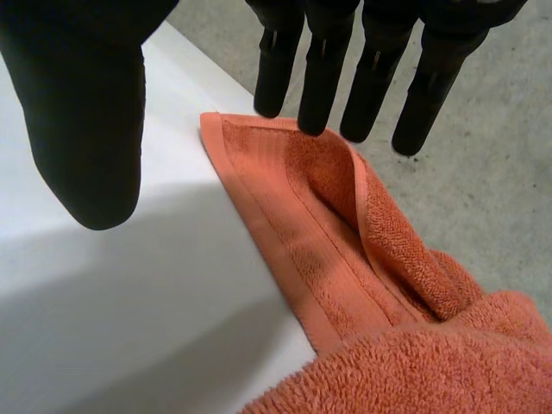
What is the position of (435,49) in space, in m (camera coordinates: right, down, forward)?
(0.055, -0.052, 0.113)

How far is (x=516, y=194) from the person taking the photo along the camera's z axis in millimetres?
403

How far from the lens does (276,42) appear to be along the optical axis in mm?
141

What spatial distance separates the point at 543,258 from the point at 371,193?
0.32m

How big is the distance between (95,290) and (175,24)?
616 millimetres

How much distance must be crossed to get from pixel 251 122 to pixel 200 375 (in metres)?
0.20

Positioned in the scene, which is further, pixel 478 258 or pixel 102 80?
pixel 478 258

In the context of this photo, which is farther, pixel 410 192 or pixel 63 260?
pixel 410 192

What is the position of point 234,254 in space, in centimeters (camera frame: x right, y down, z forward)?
(-1.9, 2.4, 16.4)

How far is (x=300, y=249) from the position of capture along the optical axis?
19.5 centimetres

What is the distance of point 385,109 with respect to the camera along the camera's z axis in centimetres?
45.9

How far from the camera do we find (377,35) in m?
0.13

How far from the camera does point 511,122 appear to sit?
1.302 feet

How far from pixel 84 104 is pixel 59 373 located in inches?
2.61

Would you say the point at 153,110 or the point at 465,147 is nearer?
the point at 153,110

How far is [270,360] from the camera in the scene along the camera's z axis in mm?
126

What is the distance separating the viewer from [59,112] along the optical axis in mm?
61
